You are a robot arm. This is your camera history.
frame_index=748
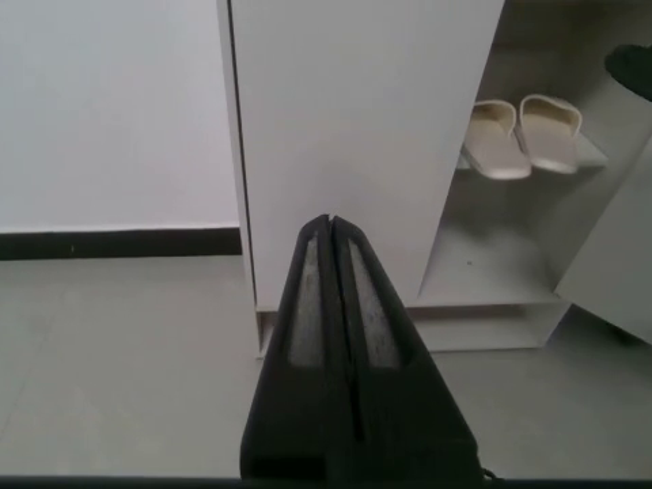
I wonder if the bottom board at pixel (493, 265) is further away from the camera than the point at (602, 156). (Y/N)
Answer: Y
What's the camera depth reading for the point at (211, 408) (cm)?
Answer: 68.6cm
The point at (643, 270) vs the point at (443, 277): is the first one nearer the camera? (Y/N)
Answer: Y
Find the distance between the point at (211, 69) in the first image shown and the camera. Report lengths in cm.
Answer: 67.4cm
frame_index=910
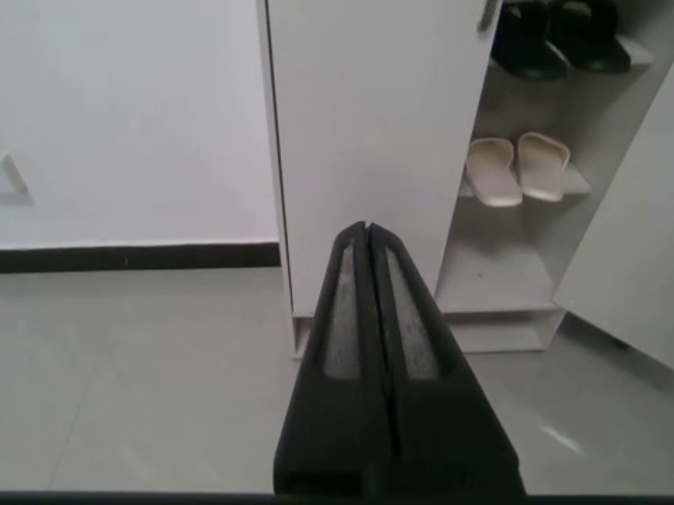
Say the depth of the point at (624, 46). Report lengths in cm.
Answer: 60.1cm
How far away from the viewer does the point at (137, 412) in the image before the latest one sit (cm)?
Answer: 67.2cm
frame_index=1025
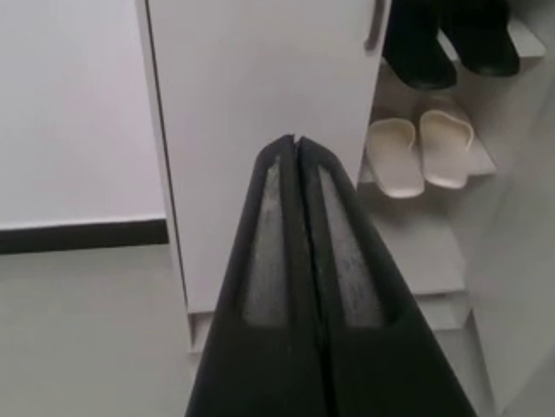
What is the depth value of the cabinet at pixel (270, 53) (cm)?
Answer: 56.6cm
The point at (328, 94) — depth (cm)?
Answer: 61.7cm
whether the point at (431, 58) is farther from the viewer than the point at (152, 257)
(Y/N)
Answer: N
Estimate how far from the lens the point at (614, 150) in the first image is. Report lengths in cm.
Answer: 59.7cm
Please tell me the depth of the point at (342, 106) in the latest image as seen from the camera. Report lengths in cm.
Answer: 63.3cm
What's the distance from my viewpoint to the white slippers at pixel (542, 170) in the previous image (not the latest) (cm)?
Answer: 73.1cm
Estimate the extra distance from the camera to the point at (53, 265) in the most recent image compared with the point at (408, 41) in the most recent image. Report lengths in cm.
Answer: 43.1cm
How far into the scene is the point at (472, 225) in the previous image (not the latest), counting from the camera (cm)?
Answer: 96.3cm
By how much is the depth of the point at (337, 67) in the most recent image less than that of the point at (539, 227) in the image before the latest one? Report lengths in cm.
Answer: 30.0cm
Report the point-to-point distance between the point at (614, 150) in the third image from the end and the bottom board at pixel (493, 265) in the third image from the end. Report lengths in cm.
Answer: 23.9cm
